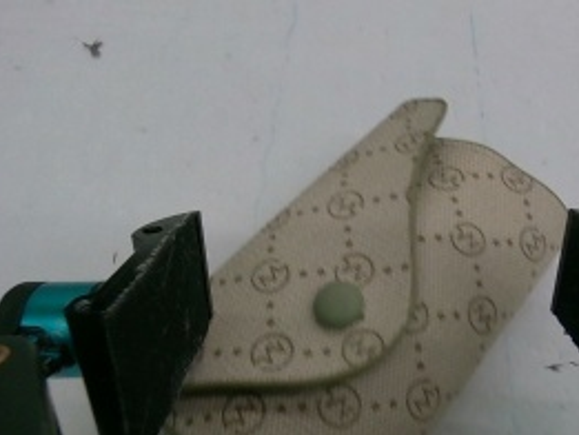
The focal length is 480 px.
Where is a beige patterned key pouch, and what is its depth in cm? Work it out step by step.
Pixel: (371, 291)
Opposite edges: (246, 246), (457, 390)
Size in the image = √((457 − 246)² + (390 − 246)²) = 255 px
True size ≈ 5.6 cm
Distance from the camera = focal length × true size / size in the image = 480 × 5.6 / 255 = 10.5 cm
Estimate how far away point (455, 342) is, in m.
0.10
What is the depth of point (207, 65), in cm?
18.0
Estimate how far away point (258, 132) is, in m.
0.16
